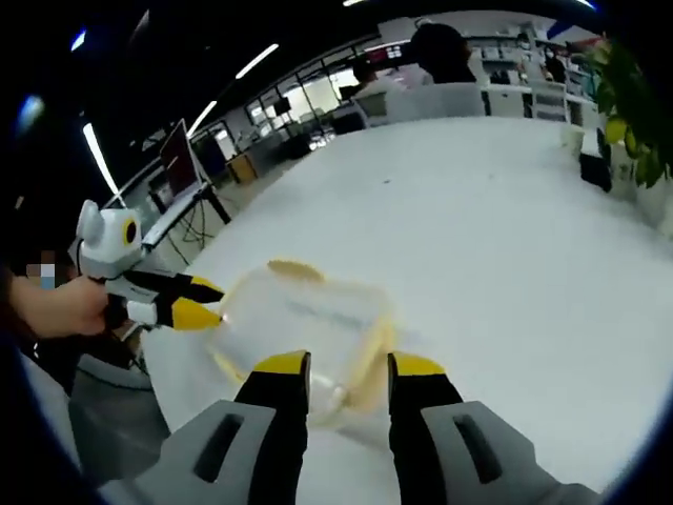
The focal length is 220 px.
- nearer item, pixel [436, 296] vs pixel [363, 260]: pixel [436, 296]
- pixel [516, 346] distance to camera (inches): 5
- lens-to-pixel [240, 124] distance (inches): 187
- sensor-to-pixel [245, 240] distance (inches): 19
